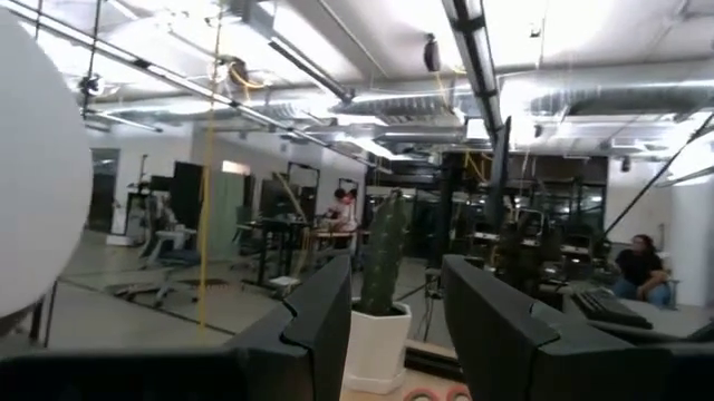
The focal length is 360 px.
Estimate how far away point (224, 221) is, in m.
5.796
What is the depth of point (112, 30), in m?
3.672
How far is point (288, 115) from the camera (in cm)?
578.7
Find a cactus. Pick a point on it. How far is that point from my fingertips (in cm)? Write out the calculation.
Where the fingertips would meet: at (393, 267), depth ≈ 11.0 cm
Cactus: at (382, 267), depth ≈ 69.0 cm
Forward = object depth - fingertip depth = 69.0 - 11.0 = 58.0 cm
Right of the fingertips ≈ 3.2 cm
Down from the fingertips ≈ 10.2 cm
Straight-line distance = √(forward² + right² + down²) = √(58.0² + 3.2² + 10.2²) = 59.0 cm
